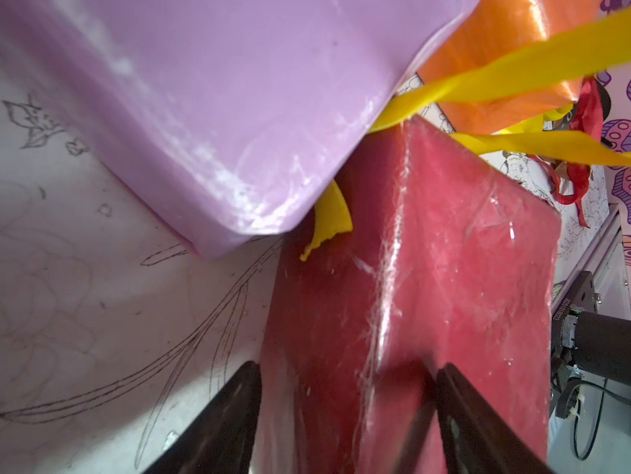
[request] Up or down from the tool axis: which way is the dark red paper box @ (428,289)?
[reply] Up
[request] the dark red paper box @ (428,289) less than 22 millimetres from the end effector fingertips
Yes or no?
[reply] No
